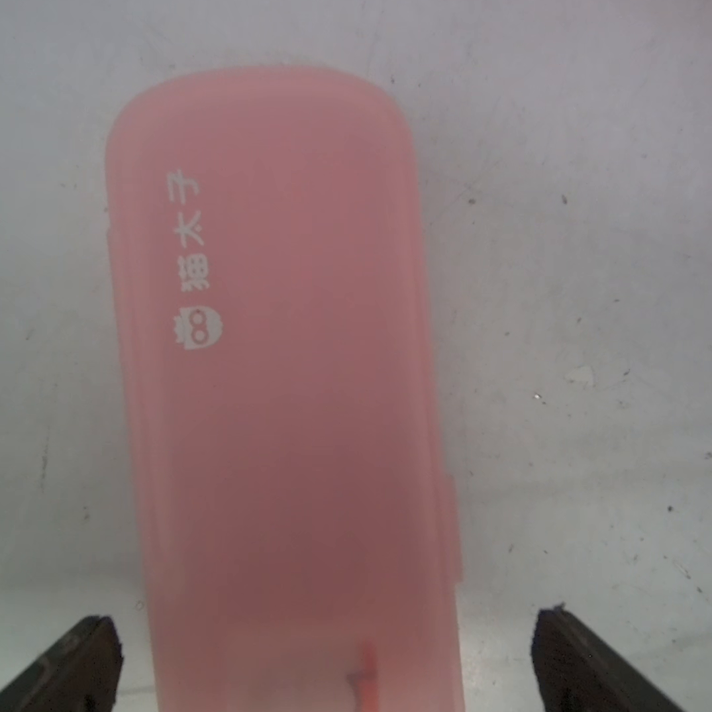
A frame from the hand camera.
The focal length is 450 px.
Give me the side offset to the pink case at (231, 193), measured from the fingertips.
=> Probably 20 mm to the left.
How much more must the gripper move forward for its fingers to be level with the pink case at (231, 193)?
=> About 58 mm, forward only.
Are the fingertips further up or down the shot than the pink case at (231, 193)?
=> The fingertips are further down in the shot.
